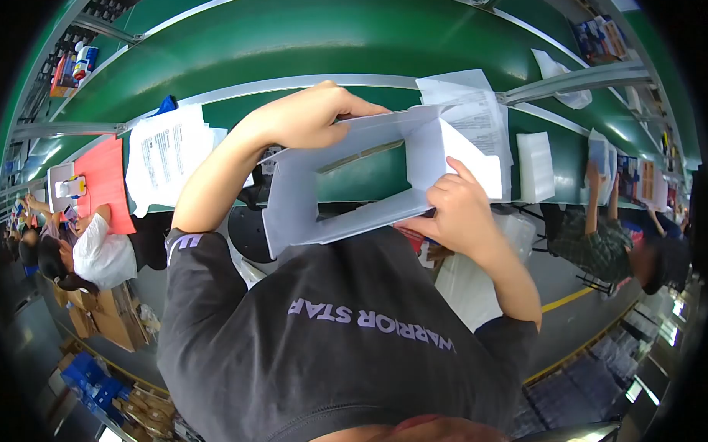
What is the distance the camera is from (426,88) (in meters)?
0.618

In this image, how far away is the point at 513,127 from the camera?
65.7 cm

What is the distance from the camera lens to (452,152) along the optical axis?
0.977 feet

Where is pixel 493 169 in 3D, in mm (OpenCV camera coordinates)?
(187, -69, 271)

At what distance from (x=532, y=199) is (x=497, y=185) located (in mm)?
600

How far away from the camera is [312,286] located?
0.929 feet

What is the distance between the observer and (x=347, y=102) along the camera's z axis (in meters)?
0.217

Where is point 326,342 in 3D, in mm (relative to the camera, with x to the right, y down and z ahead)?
(-25, 114, 199)

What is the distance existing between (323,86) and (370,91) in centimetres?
47.5

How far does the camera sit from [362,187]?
2.140ft

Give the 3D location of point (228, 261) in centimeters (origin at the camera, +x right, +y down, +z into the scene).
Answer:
(-18.0, 5.8, 30.0)

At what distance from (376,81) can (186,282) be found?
0.667 metres

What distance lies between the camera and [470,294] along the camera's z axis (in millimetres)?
1242

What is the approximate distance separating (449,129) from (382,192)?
1.091 feet

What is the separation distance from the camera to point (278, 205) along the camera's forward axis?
1.025ft

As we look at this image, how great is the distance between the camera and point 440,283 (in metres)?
1.567
